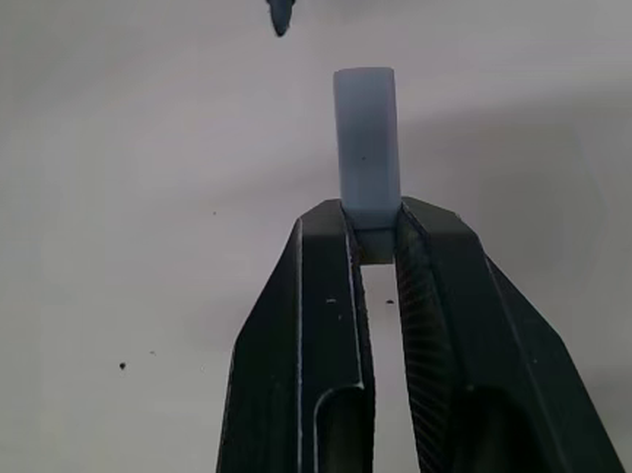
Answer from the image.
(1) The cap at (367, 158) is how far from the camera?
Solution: About 9.3cm
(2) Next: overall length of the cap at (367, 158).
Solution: About 2.7cm
